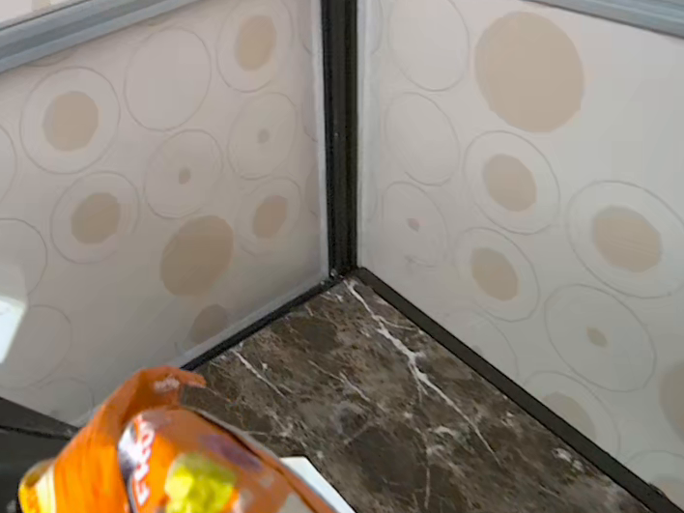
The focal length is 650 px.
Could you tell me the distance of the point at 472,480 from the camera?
704 mm

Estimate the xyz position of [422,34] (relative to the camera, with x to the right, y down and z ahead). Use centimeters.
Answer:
(7.5, -21.6, 69.1)

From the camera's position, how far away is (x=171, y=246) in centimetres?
74.9

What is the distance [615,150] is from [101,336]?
54.7 cm

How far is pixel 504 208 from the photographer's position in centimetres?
72.1

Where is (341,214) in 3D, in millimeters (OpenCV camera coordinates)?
(-10, -54, 895)

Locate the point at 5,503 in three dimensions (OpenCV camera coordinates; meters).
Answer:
(-0.142, 0.098, 0.257)

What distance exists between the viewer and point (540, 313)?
751mm

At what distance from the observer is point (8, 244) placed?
0.595 m

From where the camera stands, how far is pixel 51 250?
24.98 inches

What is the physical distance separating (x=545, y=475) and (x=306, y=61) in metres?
0.468

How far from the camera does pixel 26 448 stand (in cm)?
26.2

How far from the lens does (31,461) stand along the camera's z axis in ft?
0.851

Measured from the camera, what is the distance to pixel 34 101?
0.547 m

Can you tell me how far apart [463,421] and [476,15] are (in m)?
0.387

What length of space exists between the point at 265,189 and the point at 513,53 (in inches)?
12.73

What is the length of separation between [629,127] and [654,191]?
5.3 cm
